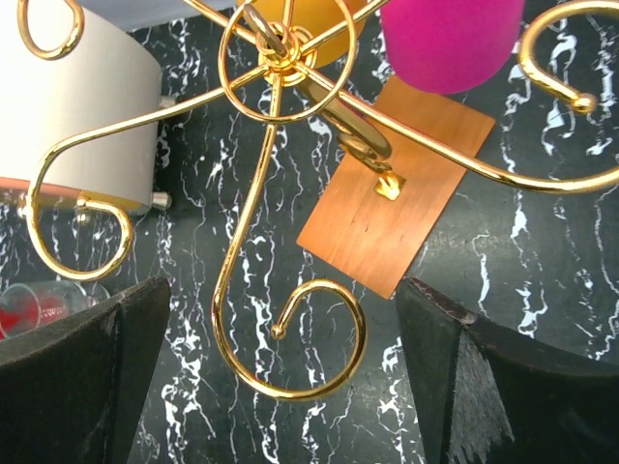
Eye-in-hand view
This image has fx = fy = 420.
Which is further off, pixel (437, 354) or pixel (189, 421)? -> Pixel (189, 421).
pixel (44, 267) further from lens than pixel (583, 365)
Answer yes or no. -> Yes.
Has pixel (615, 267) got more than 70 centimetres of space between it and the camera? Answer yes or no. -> No.
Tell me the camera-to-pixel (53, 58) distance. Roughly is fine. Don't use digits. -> Eighteen centimetres.
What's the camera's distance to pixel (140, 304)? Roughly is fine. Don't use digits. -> Twelve centimetres.
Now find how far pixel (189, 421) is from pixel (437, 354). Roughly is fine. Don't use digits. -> Fifty centimetres.
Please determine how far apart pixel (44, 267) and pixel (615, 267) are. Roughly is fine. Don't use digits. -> Seventy-one centimetres.
